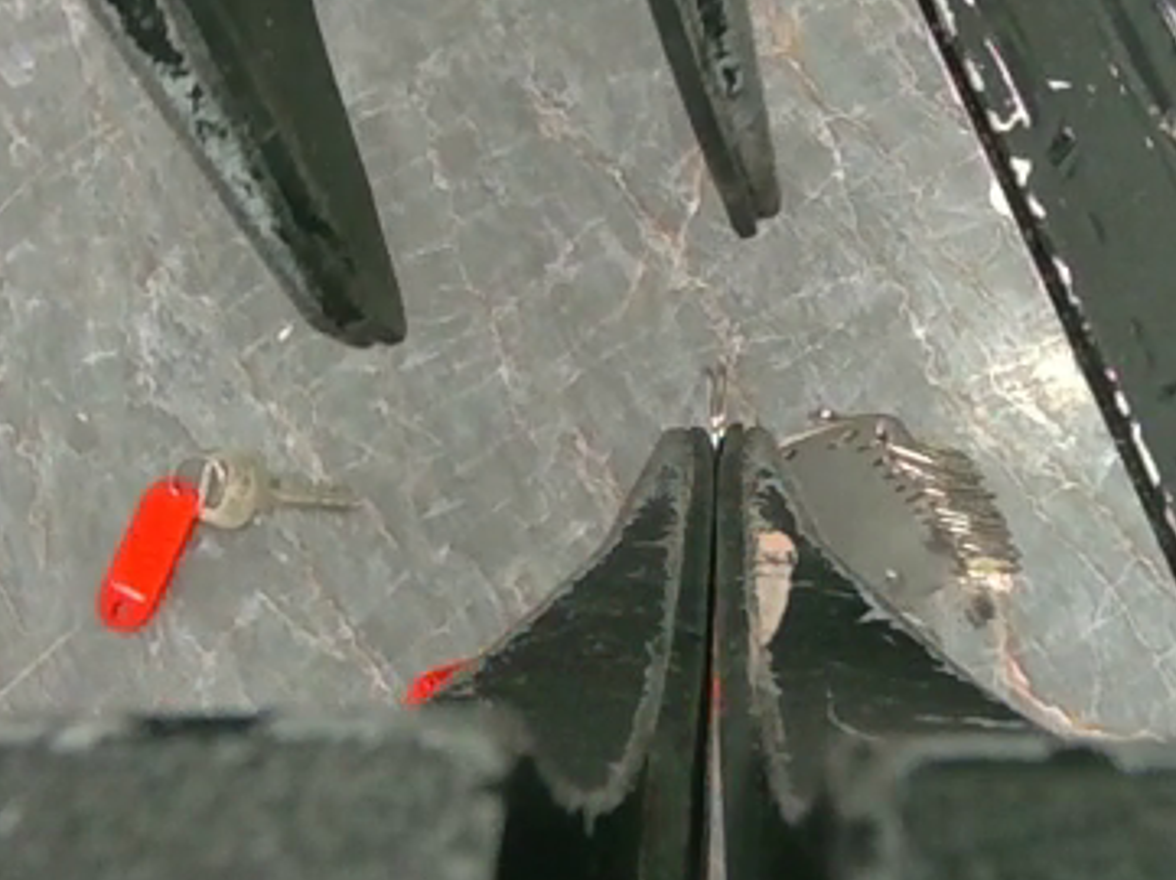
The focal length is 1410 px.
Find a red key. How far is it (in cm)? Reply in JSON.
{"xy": [161, 526], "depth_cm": 43.5}
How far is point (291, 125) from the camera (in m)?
0.113
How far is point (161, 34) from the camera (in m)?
0.102
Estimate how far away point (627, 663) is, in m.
0.087
